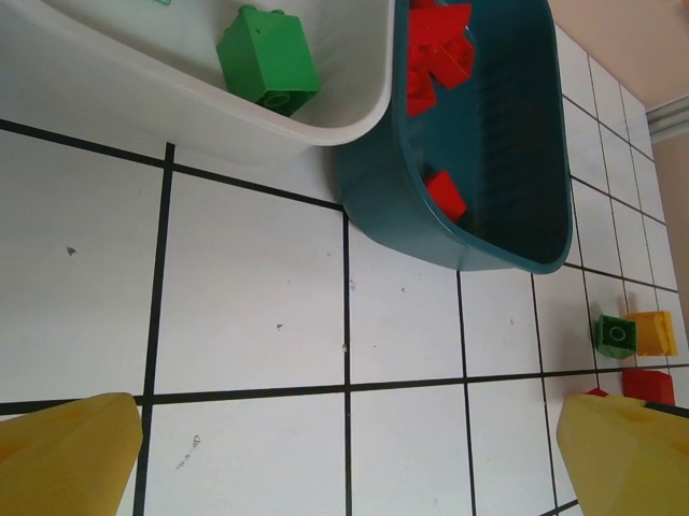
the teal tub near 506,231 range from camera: 30.5 cm.
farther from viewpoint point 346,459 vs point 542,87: Point 542,87.
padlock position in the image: No padlock in this image.
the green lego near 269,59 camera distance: 19.2 cm.
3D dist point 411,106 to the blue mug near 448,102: Not in this picture.
